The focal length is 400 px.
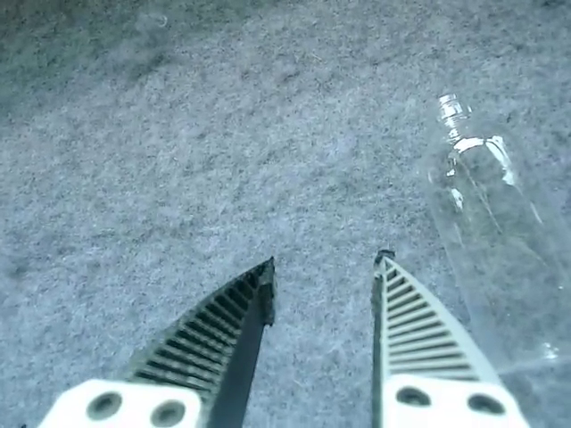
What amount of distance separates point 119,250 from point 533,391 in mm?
191

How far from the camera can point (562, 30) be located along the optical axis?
203mm

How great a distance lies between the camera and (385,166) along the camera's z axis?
19.3 centimetres

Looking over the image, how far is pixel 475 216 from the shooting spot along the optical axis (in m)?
0.177

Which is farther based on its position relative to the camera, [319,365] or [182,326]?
[319,365]

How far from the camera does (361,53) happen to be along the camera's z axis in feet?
0.726

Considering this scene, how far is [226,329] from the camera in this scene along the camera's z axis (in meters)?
0.098

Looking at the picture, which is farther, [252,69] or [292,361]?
[252,69]

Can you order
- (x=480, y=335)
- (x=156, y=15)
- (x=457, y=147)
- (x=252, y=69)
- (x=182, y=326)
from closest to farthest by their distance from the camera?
(x=182, y=326) → (x=480, y=335) → (x=457, y=147) → (x=252, y=69) → (x=156, y=15)

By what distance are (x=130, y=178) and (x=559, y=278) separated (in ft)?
0.683

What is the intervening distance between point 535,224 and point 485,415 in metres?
0.129

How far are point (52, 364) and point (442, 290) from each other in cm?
18.1

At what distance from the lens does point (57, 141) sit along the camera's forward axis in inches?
9.52

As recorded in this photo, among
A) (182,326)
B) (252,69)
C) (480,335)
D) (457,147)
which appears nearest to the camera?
(182,326)

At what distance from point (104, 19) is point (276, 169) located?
6.95 inches

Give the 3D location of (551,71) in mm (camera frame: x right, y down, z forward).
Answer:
(130, -69, 196)

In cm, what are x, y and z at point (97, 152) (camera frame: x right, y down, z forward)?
(-10.8, -3.5, 23.2)

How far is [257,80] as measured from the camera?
0.229 meters

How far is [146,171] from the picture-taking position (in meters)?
0.220

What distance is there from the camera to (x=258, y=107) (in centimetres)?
22.1

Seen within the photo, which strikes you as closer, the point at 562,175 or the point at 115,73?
the point at 562,175

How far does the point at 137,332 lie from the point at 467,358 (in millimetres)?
150

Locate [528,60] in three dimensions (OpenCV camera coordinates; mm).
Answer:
(121, -76, 200)
